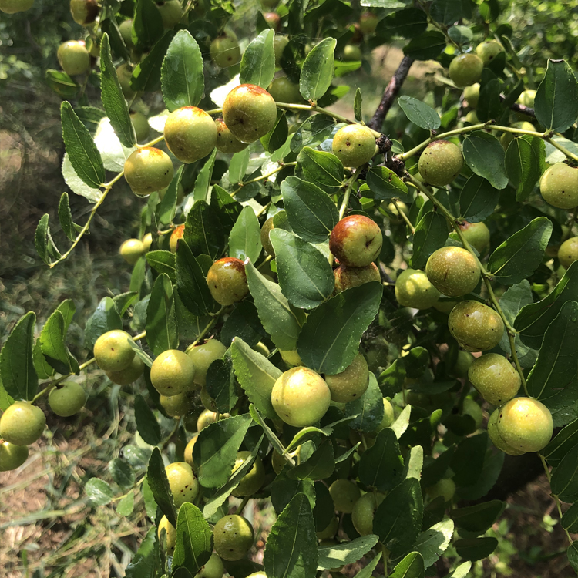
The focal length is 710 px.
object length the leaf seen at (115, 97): 5.6 centimetres
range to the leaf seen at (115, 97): 34.9 centimetres
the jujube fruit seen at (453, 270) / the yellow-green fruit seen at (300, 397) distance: 10.0 centimetres
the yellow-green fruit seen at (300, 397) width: 2.5 centimetres
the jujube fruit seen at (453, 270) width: 2.6 centimetres
